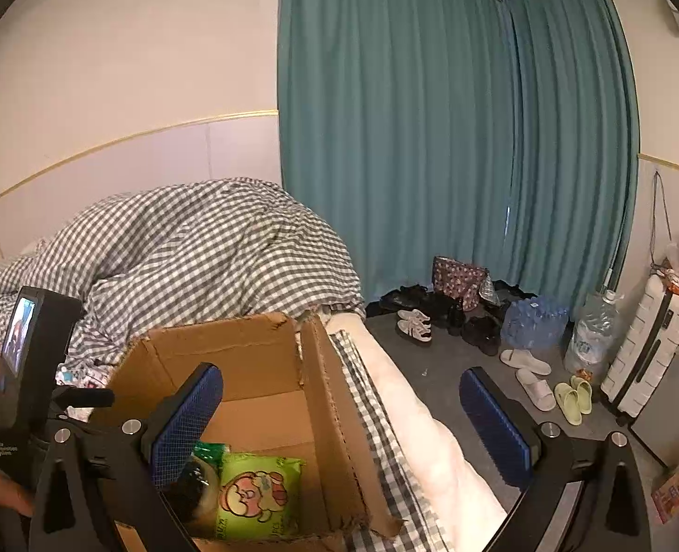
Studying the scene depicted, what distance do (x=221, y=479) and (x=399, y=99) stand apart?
67.15 inches

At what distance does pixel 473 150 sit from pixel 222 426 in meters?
1.886

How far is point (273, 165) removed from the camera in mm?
1272

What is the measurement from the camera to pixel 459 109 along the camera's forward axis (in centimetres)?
145.3

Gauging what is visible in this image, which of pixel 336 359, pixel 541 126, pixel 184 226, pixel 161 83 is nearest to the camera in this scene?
pixel 336 359

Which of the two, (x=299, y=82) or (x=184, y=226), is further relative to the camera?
(x=299, y=82)

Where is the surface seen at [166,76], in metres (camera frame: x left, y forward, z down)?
(0.818, 0.932, -0.947)

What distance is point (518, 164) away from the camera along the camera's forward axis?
165.0cm

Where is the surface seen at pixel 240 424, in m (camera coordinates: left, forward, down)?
(0.146, 0.367, 0.216)

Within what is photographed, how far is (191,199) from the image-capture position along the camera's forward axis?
0.561 metres

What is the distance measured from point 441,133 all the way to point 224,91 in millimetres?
1220

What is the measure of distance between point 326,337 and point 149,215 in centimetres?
45.7

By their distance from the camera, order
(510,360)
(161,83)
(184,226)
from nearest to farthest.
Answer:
(184,226)
(161,83)
(510,360)

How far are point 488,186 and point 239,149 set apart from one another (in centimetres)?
154.5

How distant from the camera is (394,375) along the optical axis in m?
0.448

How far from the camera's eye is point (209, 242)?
1.681 ft

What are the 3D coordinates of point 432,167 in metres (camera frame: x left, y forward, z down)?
(-0.554, 1.586, -0.652)

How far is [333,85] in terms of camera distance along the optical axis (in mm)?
1237

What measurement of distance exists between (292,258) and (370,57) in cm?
132.8

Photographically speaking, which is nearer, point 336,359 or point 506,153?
point 336,359

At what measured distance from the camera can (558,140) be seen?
1331 millimetres

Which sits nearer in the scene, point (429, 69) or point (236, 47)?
point (236, 47)

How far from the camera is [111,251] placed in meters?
0.443
